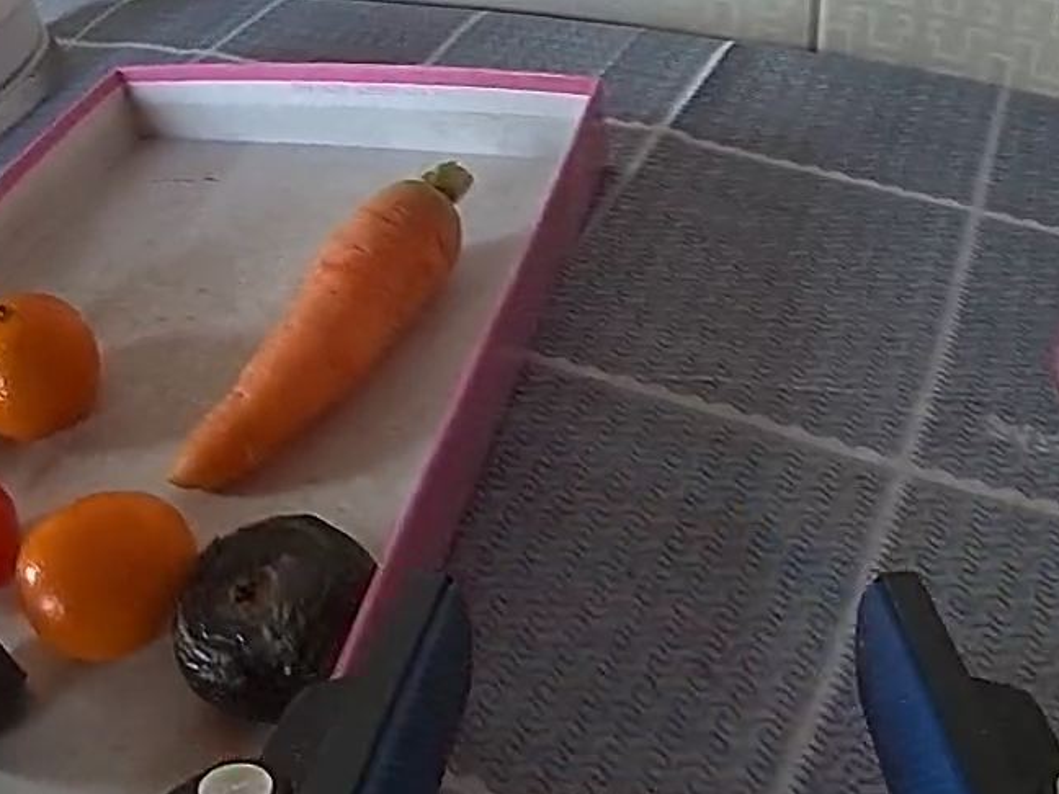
Quick check: how far is the carrot located at (388, 258) from the shallow pink-rimmed tray located at (178, 200) in mm? Answer: 117 mm
I'm about to grab the carrot. How wide is it in mm? Answer: 25 mm
